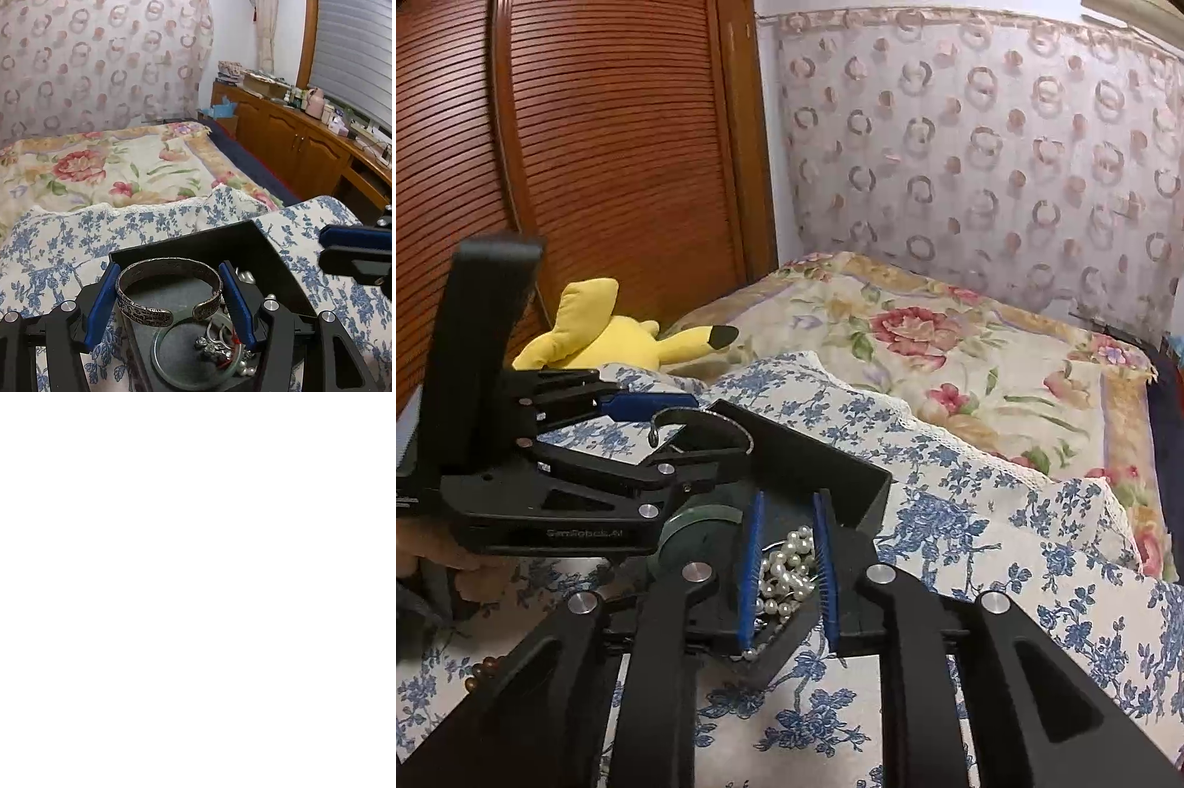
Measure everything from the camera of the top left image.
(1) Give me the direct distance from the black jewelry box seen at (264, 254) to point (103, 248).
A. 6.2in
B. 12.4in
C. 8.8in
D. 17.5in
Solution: D
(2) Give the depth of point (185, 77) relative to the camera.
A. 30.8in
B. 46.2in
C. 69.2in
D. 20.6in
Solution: C
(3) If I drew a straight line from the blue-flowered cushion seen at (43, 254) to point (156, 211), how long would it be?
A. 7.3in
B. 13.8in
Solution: B
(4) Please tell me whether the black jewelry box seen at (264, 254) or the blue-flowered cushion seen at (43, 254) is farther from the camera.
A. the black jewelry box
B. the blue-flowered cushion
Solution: B
